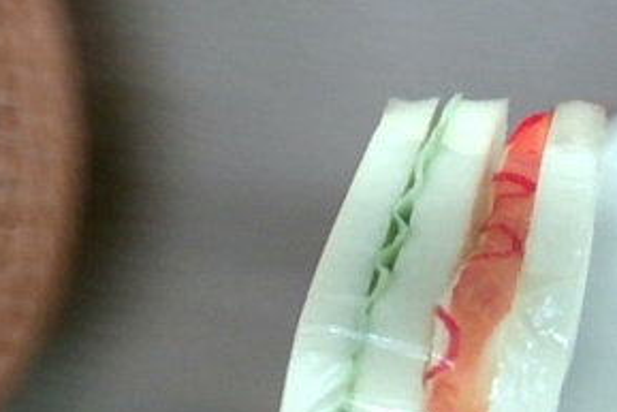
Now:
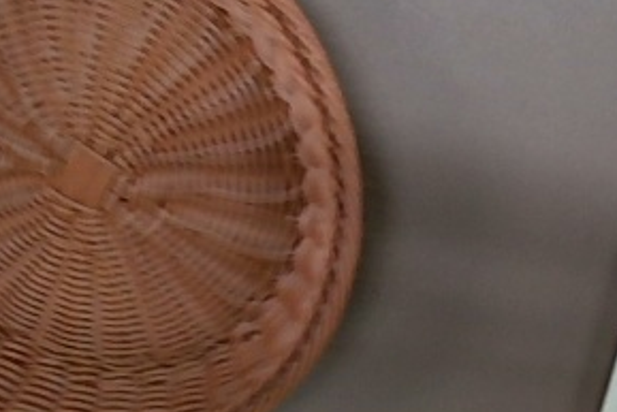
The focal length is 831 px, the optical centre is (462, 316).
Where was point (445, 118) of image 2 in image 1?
out of view
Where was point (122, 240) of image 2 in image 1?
out of view
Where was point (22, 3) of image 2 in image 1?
out of view
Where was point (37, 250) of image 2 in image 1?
out of view
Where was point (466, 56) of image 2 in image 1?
out of view
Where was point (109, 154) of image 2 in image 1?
out of view
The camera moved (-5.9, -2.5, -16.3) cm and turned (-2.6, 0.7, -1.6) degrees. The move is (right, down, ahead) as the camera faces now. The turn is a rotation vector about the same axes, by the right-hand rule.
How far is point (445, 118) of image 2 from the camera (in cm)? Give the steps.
Same point in image 1: out of view, so can't triangulate
Depth ≈ 42.4 cm
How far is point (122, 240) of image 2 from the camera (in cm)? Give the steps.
Same point in image 1: out of view, so can't triangulate
Depth ≈ 43.7 cm
